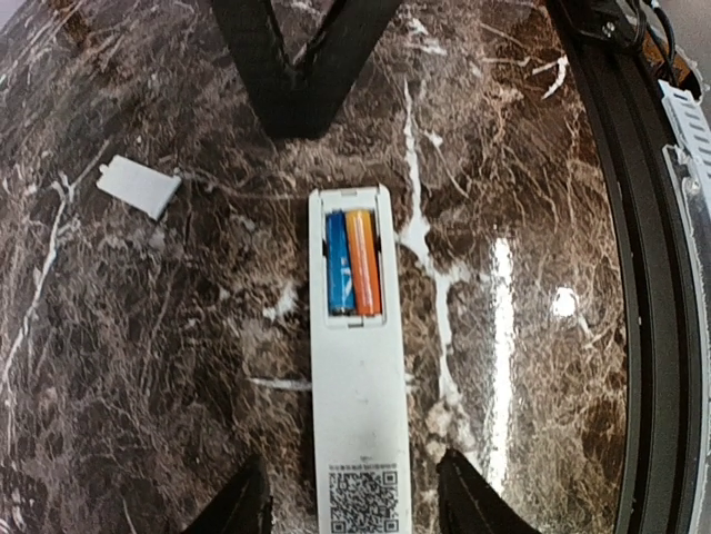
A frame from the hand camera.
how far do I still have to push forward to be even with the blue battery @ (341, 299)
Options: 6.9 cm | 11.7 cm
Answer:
6.9 cm
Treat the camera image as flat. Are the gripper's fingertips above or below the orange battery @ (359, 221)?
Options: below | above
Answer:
below
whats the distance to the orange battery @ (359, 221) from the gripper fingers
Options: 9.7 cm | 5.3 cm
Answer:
9.7 cm
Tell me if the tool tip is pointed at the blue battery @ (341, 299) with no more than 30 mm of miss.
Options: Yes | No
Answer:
Yes
